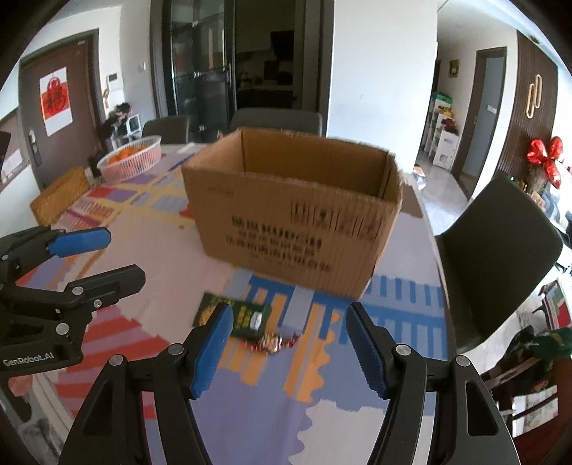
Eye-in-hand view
(1) Of the surface at 416,304 and the surface at 222,67, which lies nearer to the camera?
Solution: The surface at 416,304 is in front.
(2) distance from camera to the surface at 340,99? Roughly is fine.
Solution: Estimated at 1.08 metres.
(3) Which one is farther, camera-wise: the surface at 208,397 or the surface at 452,177?
Solution: The surface at 452,177 is further away.
(4) Distance of the surface at 239,275 from the lens? Roughly is fine.
Solution: It's 0.30 metres away.
(5) From this vantage point, how far off is the surface at 405,280? Roughly is fine.
Solution: It's 0.29 metres away.
(6) Compute the norm of the vector from the surface at 222,67 to the surface at 416,304. Roughly is fine.
Solution: Roughly 1.84 metres.
